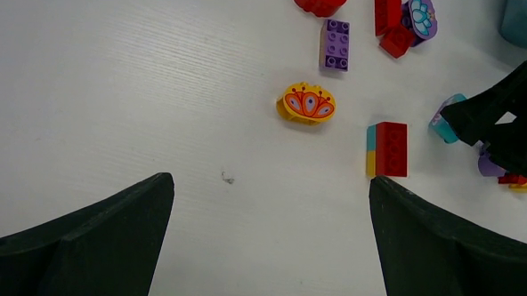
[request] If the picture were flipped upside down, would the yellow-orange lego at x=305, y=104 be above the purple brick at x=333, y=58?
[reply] yes
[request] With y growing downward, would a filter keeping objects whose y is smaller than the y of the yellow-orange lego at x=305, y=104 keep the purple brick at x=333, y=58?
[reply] yes
